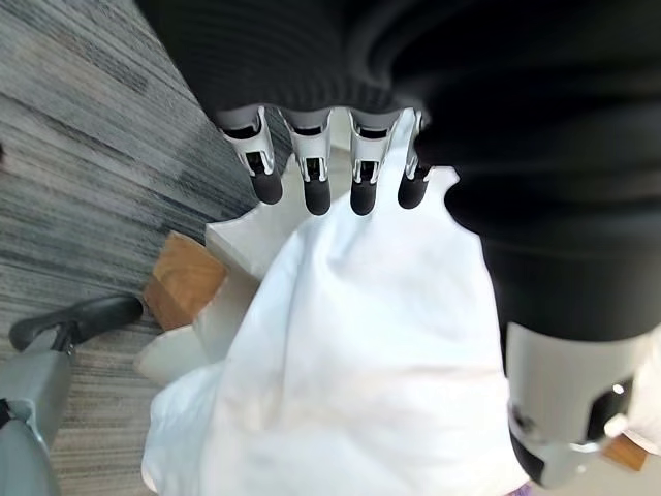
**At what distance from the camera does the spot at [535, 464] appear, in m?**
0.079 meters or so.

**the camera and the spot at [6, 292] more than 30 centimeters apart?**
Yes.

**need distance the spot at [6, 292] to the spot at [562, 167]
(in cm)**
I'd say 71.3 centimeters.

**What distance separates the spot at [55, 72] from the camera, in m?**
It's 0.477 meters away.

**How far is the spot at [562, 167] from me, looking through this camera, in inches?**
About 1.9 inches from the camera.

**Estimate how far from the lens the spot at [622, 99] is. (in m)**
Around 0.042 meters.

